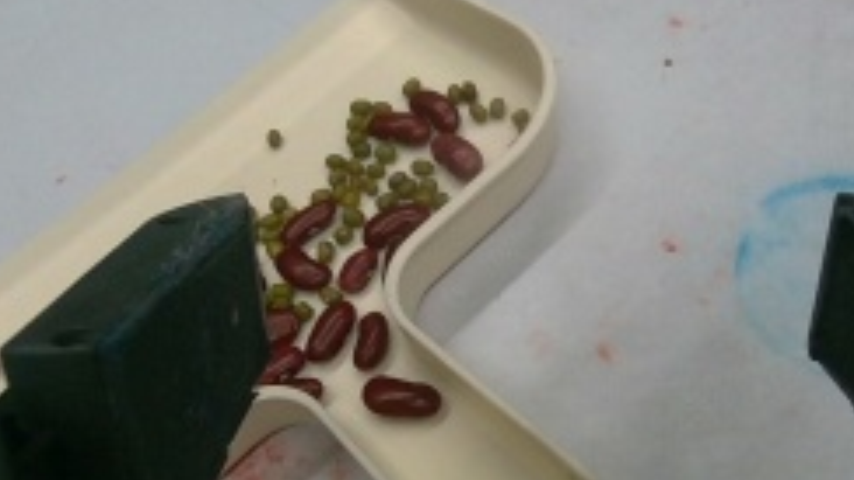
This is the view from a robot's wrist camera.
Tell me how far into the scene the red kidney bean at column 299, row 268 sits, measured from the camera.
The camera sees the red kidney bean at column 299, row 268 at a depth of 7.2 inches.
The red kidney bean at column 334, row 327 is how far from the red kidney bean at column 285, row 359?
distance from the red kidney bean at column 285, row 359 to the red kidney bean at column 334, row 327 is roughly 0.5 inches
